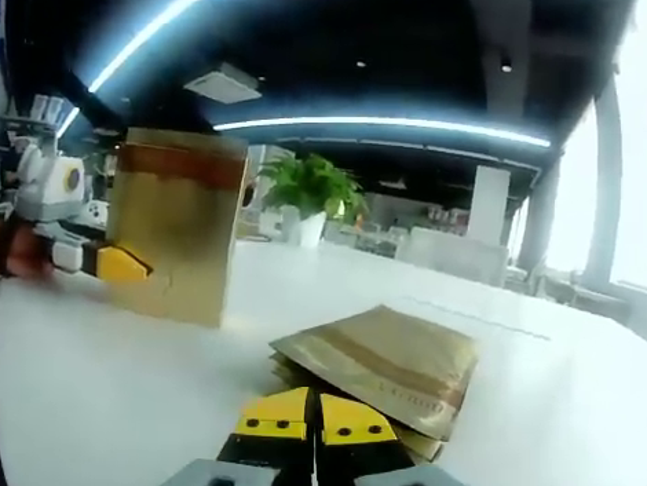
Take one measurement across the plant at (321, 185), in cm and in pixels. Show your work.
Actual size ≈ 28.5 cm
Endpoints: (270, 188), (356, 183)
Size in the image = √((356 - 270)² + (188 - 183)²) = 86 px
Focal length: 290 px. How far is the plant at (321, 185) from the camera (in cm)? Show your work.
Depth = focal length · actual size / size in the image = 290 · 28.5 / 86 = 96.1 cm
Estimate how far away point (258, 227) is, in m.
1.059
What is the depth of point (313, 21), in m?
2.241
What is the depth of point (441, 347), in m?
0.214
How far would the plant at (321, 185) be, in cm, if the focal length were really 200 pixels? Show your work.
Depth = focal length · actual size / size in the image = 200 · 28.5 / 86 = 66.3 cm
